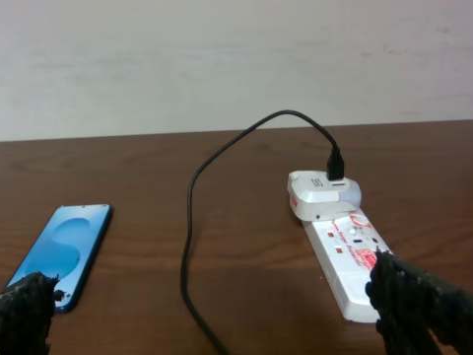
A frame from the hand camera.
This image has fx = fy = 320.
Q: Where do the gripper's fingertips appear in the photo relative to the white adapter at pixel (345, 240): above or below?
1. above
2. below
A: 2
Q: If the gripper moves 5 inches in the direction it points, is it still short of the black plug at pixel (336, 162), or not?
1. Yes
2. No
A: 1
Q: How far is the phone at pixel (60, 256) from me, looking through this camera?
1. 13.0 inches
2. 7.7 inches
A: 1
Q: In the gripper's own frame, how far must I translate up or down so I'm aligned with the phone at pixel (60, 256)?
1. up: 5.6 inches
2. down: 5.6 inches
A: 2
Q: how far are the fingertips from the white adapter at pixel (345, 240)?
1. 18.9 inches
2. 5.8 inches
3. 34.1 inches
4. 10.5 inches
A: 4
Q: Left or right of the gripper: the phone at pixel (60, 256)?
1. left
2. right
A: 1
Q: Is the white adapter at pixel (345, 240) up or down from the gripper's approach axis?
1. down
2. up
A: 1
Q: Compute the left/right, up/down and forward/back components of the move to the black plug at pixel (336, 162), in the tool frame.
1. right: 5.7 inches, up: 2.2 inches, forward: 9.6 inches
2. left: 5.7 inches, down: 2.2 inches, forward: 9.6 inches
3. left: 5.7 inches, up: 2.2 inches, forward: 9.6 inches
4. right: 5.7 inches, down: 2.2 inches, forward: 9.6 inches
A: 4
